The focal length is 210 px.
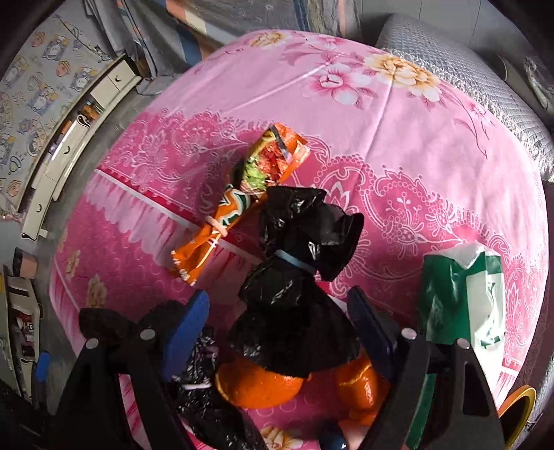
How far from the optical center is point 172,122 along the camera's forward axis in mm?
235

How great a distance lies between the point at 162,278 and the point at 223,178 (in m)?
0.111

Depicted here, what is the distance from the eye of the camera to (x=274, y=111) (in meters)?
0.211

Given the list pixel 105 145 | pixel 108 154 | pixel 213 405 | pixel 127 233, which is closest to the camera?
pixel 213 405

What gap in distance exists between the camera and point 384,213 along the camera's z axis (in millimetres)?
165

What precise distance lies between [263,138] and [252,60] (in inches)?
9.69

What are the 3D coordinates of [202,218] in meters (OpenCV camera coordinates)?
(-0.068, -0.015, 0.186)

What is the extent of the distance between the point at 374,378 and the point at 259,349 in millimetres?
77

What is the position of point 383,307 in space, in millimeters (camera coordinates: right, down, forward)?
(83, 57, 146)

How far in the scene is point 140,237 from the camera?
0.626 feet

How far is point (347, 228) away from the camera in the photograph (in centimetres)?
11.9

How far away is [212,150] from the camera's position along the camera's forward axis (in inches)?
8.19

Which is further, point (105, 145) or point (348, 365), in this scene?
point (105, 145)

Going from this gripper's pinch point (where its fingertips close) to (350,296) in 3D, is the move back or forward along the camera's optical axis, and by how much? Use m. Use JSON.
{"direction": "back", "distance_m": 0.019}

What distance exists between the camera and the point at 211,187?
19.5cm

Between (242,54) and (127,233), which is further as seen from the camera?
(242,54)

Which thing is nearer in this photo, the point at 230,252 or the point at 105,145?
the point at 230,252

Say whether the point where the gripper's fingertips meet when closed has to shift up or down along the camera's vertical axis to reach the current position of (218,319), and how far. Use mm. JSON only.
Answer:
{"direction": "down", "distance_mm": 31}

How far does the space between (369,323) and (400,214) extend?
11.8 centimetres

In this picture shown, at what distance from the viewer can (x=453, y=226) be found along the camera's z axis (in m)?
0.151

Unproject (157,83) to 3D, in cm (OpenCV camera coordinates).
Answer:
(-105.7, -134.3, 129.2)

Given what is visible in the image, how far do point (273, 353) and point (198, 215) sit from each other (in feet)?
0.451

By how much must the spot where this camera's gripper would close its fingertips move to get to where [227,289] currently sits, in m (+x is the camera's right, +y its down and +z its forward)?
(-0.041, 0.006, 0.035)

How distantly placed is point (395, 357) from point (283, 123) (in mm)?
221

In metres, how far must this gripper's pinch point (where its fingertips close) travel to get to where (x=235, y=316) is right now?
0.052

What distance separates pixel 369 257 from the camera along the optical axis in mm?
158

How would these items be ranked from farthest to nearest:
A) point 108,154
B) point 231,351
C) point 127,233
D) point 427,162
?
point 108,154
point 127,233
point 427,162
point 231,351
